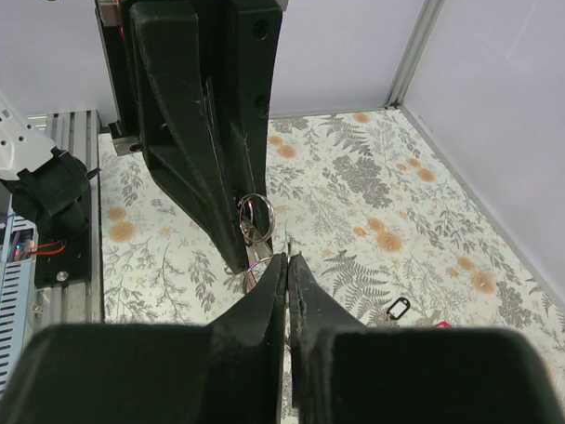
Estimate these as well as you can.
The spot at pixel [513, 297] to the spot at pixel [330, 271], how far?
[a] 213mm [b] 141mm [c] 320mm
[c] 320mm

Give me the direct distance from the spot at pixel [171, 103] to the spot at pixel [185, 128].
[a] 22mm [b] 76mm [c] 41mm [d] 12mm
[d] 12mm

Has the spot at pixel [513, 297] got more than 800mm of space between it and the camera?
[a] No [b] Yes
[a] No

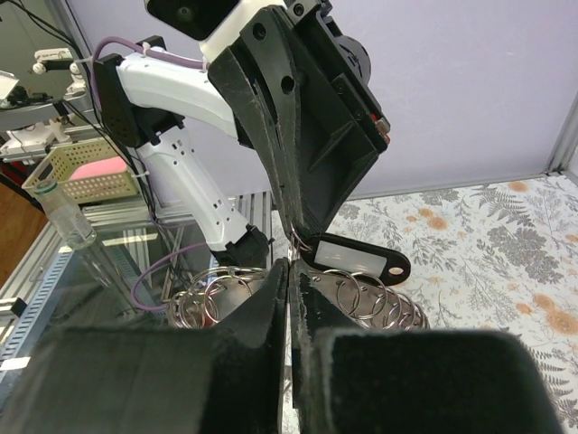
The spot at pixel [327, 91] to the spot at pixel [273, 147], how far?
[a] 47mm [b] 101mm
[a] 47mm

Give me the direct distance from the spot at pixel [18, 245] to the spot at pixel [74, 257].
[a] 2530mm [b] 1635mm
[b] 1635mm

Has the spot at pixel [548, 49] got more than 2000mm of space between it and the camera?
[a] Yes [b] No
[b] No

